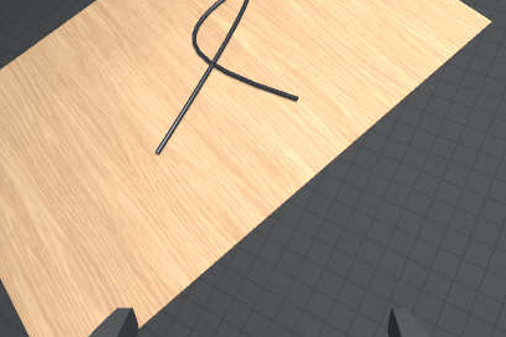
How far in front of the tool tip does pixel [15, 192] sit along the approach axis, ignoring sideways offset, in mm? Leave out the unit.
198

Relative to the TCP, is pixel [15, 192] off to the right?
nope

